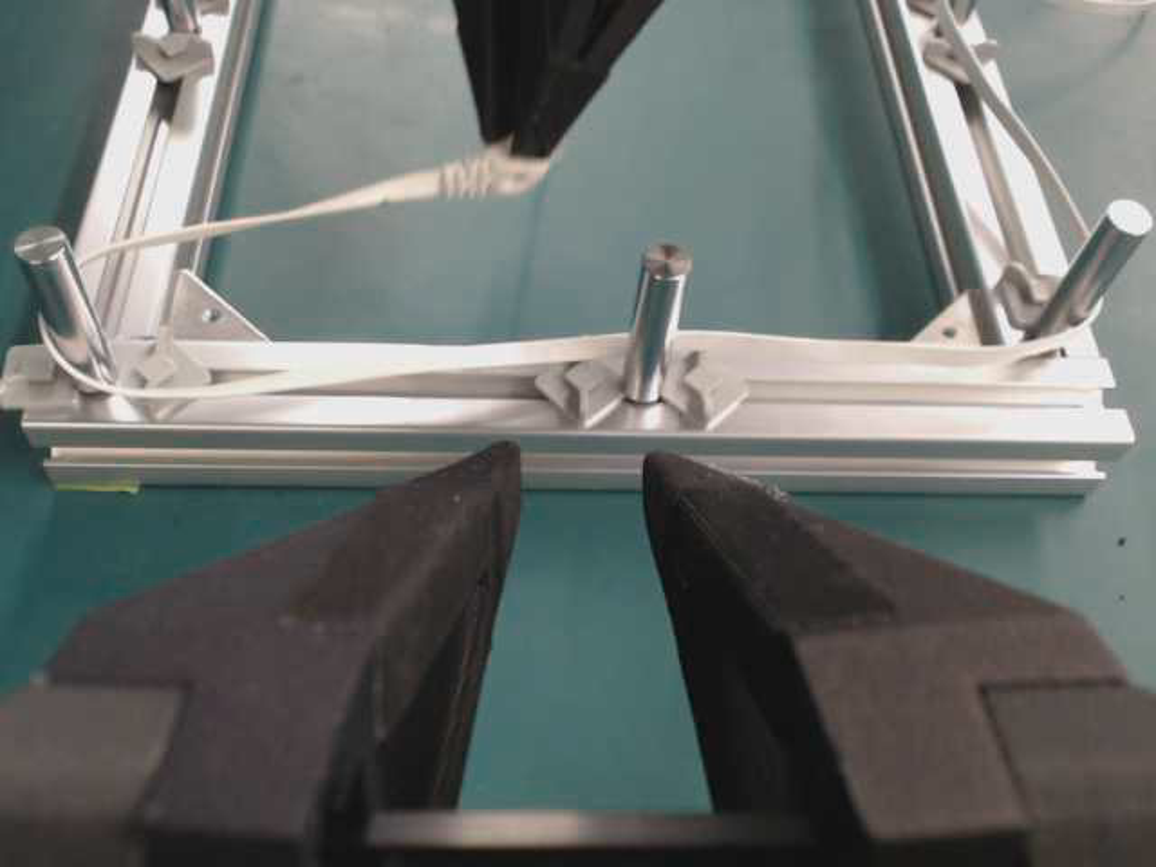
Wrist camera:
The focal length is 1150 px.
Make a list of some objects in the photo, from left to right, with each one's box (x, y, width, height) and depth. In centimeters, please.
1. metal cylindrical peg: [14, 226, 103, 159]; 26.6 cm
2. silver aluminum frame: [23, 0, 1111, 493]; 32.7 cm
3. metal cylindrical peg: [623, 244, 69, 161]; 27.6 cm
4. metal cylindrical peg: [1028, 200, 124, 138]; 29.7 cm

